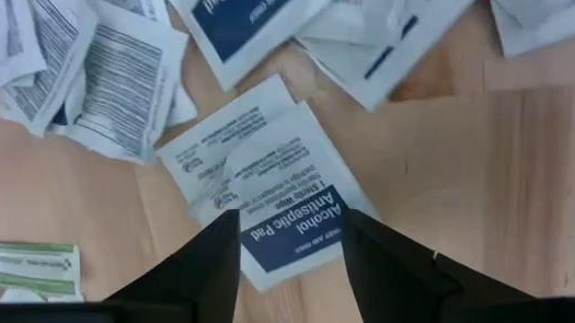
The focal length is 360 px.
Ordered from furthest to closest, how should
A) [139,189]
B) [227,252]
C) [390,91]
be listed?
1. [139,189]
2. [390,91]
3. [227,252]

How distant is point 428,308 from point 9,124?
15.4 centimetres

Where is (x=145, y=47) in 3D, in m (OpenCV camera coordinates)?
(-0.043, -0.035, 0.107)

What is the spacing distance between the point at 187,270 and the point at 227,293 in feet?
0.06

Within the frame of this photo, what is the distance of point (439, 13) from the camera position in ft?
0.29

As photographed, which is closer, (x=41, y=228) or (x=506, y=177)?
(x=506, y=177)

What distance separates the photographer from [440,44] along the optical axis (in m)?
0.10

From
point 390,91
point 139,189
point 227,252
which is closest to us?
point 227,252

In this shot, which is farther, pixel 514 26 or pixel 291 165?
pixel 291 165

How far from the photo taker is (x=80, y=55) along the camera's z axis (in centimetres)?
10.9

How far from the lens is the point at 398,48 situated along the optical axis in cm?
9.3

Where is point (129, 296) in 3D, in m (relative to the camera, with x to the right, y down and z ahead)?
(-0.026, 0.022, 0.056)

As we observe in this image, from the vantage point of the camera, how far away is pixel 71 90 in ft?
0.37

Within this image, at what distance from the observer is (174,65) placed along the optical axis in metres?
0.11

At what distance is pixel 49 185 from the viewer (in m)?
0.14

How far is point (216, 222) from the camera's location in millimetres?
93

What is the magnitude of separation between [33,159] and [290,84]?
10.7 centimetres

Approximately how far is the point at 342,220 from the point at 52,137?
0.362 feet

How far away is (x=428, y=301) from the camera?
63 mm

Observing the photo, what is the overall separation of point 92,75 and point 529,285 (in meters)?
0.15

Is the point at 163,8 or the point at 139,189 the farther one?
the point at 139,189

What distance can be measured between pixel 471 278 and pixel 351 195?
4.7cm

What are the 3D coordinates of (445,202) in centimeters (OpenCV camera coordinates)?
(4.6, 1.2, 10.7)
